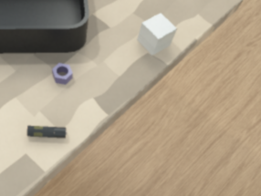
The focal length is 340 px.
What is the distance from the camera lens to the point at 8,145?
411mm

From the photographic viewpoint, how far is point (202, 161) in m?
1.172

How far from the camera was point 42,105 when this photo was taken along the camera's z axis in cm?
45.2

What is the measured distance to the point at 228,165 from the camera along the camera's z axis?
1.184m

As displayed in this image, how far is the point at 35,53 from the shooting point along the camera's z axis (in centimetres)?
49.8

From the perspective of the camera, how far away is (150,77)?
511 millimetres

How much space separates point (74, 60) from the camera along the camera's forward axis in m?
0.503

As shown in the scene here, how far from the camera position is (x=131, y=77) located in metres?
0.505
